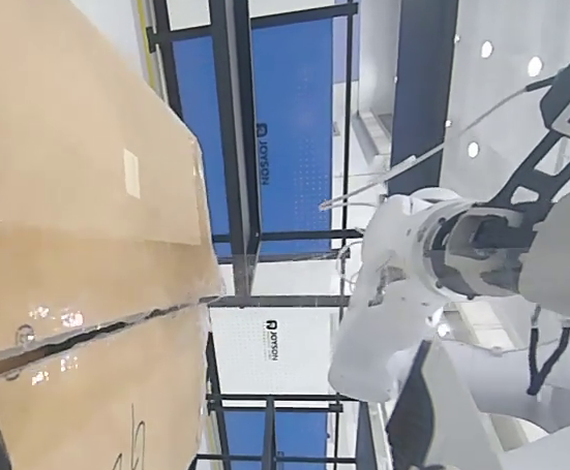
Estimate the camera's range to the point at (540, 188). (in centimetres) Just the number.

38

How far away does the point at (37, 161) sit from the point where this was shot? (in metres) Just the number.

0.15

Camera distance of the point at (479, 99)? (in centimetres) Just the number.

582

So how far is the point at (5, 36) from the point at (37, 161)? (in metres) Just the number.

0.04

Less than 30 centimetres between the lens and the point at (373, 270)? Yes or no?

No

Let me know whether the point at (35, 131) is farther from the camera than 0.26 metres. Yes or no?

No

